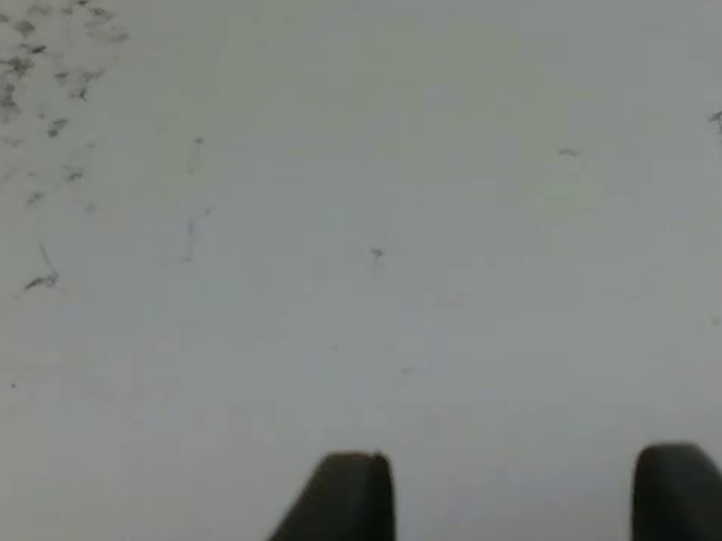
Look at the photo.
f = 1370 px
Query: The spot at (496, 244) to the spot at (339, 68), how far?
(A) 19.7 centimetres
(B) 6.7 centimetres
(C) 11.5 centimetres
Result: (B) 6.7 centimetres
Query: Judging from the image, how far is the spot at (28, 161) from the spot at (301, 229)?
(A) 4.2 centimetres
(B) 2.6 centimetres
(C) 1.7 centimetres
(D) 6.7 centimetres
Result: (D) 6.7 centimetres
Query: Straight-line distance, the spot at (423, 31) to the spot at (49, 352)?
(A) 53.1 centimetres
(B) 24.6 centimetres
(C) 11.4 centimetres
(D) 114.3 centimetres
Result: (C) 11.4 centimetres
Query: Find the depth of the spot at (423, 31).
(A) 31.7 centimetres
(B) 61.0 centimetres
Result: (A) 31.7 centimetres
